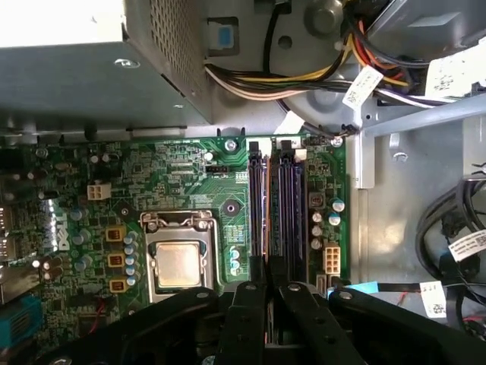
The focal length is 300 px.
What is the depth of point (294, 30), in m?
0.21
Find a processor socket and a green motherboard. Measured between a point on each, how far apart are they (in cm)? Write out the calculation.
Processor socket: pixel (181, 237), depth ~ 20.7 cm
Green motherboard: pixel (92, 209), depth ~ 21.1 cm
Offset across the image ~ 6.7 cm
Depth offset = 21.1 - 20.7 = 0.4 cm
Distance = sqrt(offset across the image**2 + depth offset**2) = sqrt(6.7**2 + 0.4**2) = 6.7 cm
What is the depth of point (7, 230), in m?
0.21
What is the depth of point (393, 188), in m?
0.22
